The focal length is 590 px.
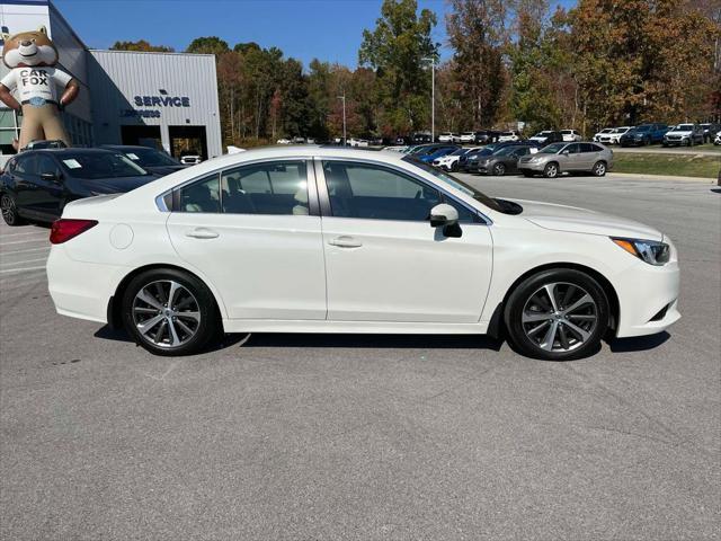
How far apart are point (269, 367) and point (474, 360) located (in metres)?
1.55

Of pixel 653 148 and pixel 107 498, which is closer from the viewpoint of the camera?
pixel 107 498

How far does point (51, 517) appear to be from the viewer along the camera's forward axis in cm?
266

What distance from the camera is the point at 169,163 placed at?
13.3m

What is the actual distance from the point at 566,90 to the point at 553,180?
3915cm

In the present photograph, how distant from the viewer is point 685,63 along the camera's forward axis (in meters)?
48.0

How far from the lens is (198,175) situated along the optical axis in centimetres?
449

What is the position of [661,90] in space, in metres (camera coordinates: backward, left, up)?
(-49.19, -25.26, 15.06)

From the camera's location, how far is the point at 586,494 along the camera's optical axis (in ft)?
9.21

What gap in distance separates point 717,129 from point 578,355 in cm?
5988

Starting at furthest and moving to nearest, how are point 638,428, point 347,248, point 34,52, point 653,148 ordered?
point 653,148, point 34,52, point 347,248, point 638,428

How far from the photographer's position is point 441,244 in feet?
13.8

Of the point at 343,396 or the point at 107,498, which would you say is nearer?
the point at 107,498

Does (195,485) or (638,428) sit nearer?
(195,485)

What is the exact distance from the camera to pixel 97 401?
3.83 meters

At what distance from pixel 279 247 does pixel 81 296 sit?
1646 millimetres

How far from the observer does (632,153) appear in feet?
126

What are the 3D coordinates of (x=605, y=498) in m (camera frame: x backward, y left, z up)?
(-2.78, -1.16, -1.08)

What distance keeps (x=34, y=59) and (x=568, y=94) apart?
2009 inches

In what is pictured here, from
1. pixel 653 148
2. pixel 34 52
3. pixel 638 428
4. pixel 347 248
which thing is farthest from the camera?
pixel 653 148

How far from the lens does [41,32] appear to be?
25.3 meters

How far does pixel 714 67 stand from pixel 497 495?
90612mm

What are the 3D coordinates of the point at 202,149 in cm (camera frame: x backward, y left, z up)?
(-4419, 1192, 912)
